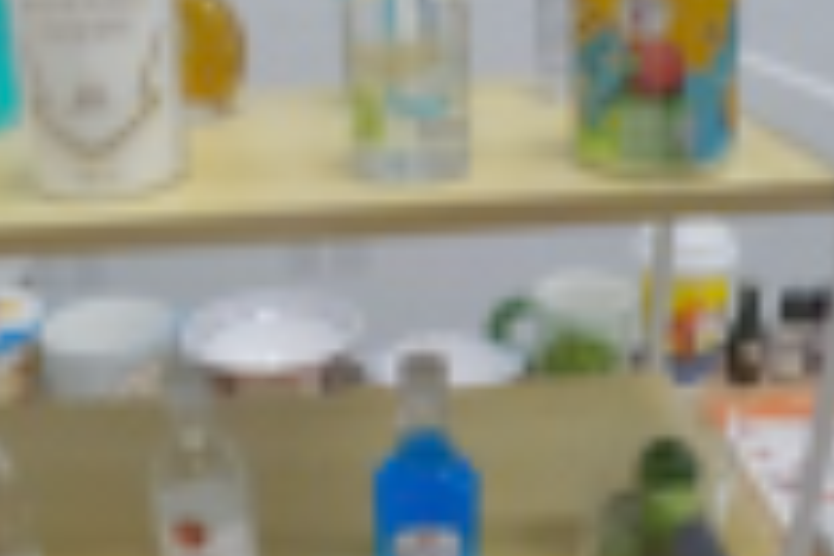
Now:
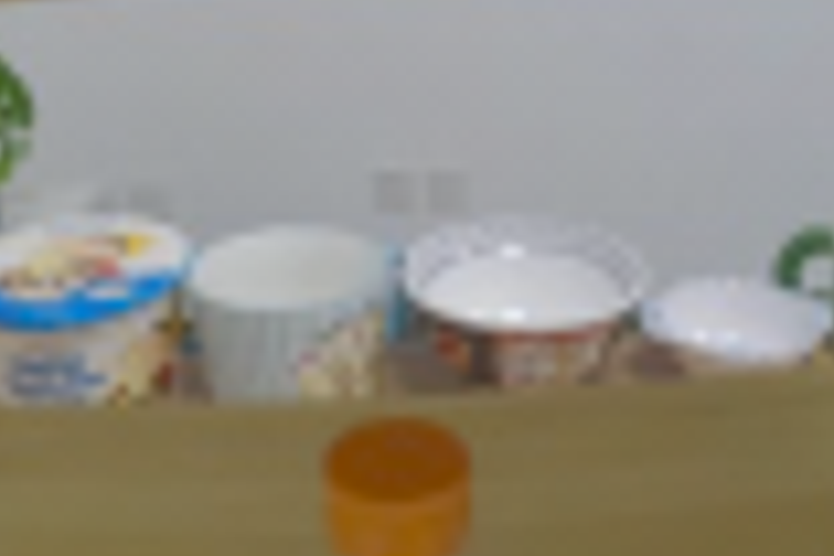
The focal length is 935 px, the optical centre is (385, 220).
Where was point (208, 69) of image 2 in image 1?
hidden
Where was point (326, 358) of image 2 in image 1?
[125, 387]
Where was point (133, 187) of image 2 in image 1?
hidden
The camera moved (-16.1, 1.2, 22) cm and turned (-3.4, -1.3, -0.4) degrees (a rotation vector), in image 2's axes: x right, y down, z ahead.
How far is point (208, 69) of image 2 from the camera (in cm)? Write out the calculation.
Match in image 1: hidden, so can't triangulate
Depth by eye ~ 190.9 cm
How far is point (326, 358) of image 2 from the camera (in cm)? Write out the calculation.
Match in image 1: (125, 387)
Lens distortion: too large to triangulate
Depth by eye ~ 51.6 cm
